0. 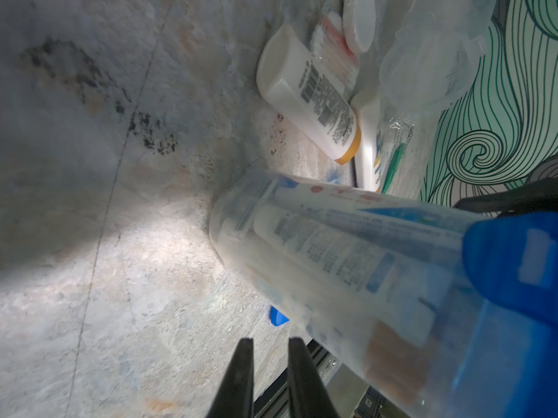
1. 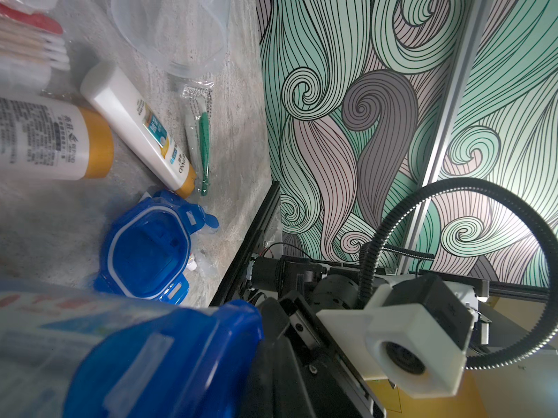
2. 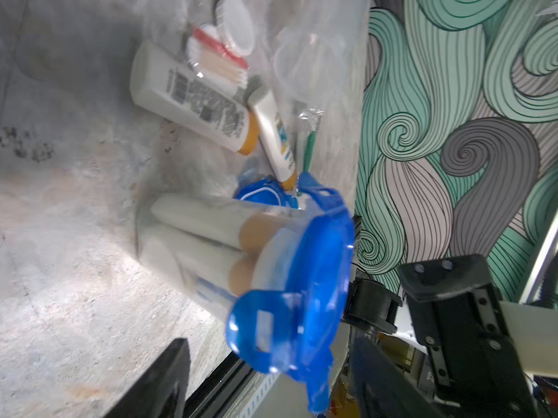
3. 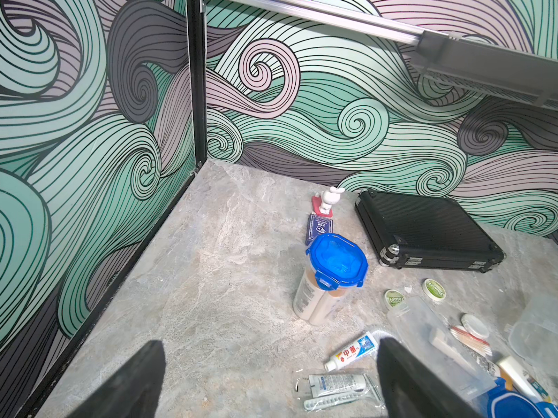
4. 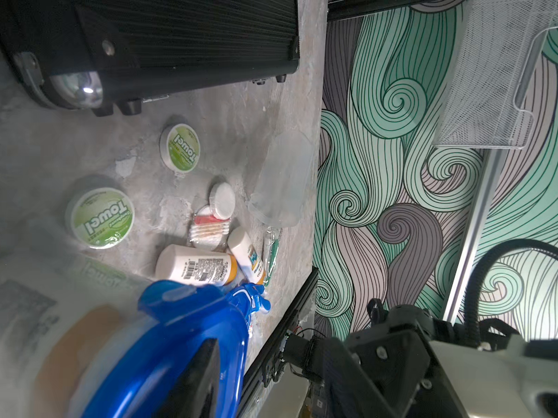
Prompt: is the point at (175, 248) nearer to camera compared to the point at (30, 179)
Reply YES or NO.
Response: NO

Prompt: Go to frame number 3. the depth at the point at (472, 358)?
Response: 16 inches

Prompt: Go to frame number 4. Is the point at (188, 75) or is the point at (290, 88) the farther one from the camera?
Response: The point at (290, 88)

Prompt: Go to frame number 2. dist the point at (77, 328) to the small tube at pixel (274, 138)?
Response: 9 inches

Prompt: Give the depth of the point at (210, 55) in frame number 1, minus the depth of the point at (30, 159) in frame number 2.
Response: 6 inches

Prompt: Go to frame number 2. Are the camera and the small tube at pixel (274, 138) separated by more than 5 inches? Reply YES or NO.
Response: YES

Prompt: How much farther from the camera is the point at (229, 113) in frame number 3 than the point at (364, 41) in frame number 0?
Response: 18 inches

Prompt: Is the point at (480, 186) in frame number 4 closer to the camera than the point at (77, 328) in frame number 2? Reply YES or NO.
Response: NO

